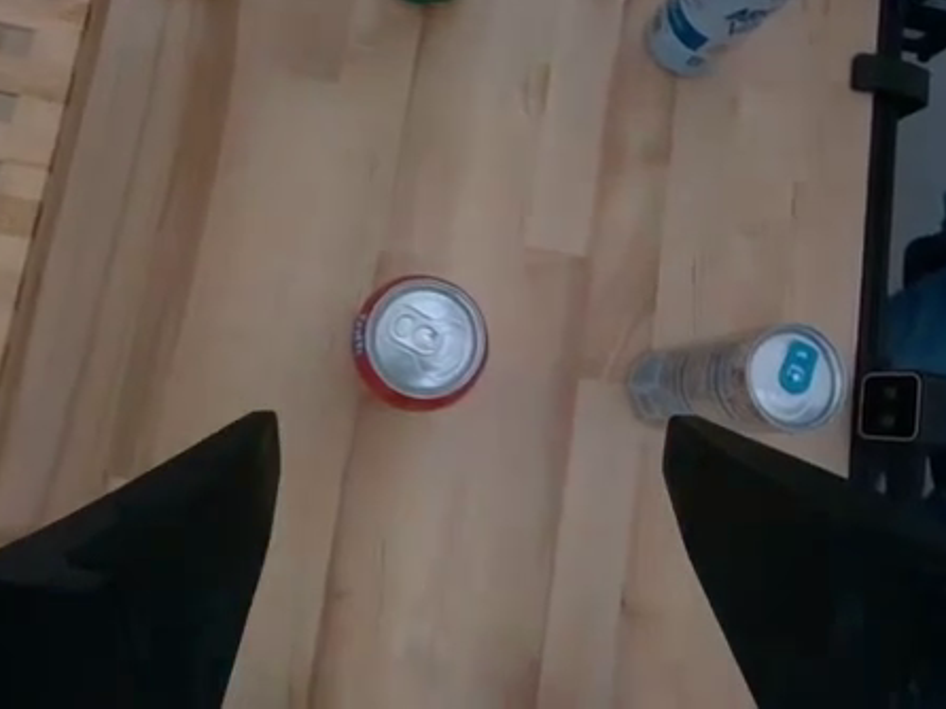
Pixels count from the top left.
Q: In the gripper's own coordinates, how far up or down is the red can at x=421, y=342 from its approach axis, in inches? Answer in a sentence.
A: In the gripper's frame, the vertical correction needed to align with the red can at x=421, y=342 is 2.1 inches down.
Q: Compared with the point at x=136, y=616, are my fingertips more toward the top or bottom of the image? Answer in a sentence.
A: The fingertips are nearer the top of the image than the point at x=136, y=616.
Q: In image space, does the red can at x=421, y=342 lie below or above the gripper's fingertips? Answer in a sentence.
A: The red can at x=421, y=342 appears above the gripper's fingertips in the picture.
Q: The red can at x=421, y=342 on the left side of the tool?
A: Yes.
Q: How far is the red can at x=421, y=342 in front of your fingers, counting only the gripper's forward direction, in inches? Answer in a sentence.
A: The red can at x=421, y=342 lies ahead of the gripper tips, along the gripper axis, by 7.6 inches.
